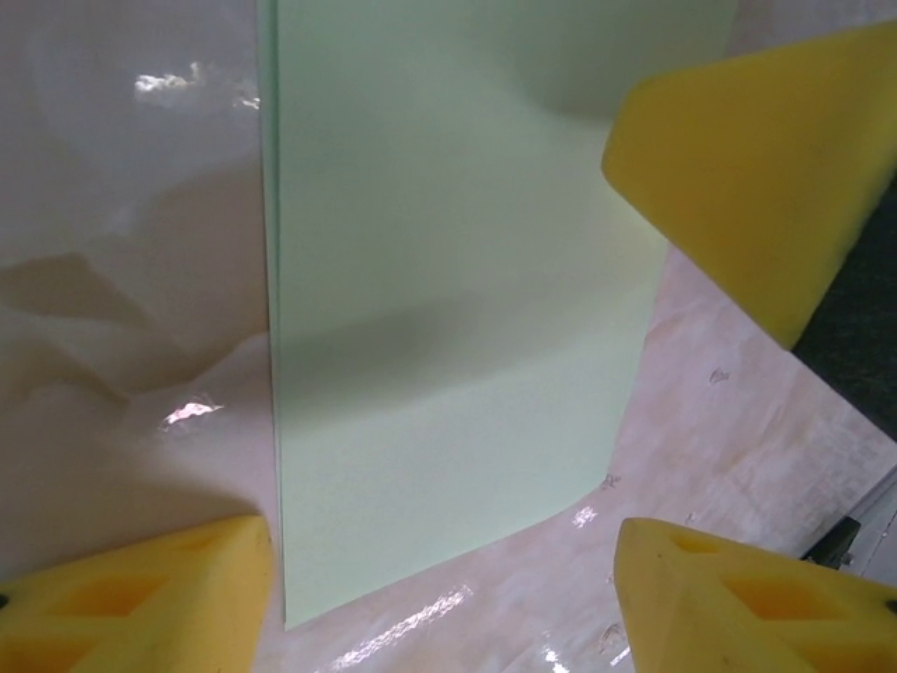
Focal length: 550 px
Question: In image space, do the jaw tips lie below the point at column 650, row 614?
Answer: no

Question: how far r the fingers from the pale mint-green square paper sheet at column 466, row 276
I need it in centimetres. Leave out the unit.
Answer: 4.6

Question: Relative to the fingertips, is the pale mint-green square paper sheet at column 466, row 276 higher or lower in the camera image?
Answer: higher

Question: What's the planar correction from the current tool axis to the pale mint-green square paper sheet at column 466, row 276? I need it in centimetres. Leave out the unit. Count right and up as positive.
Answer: 0.4, 3.9

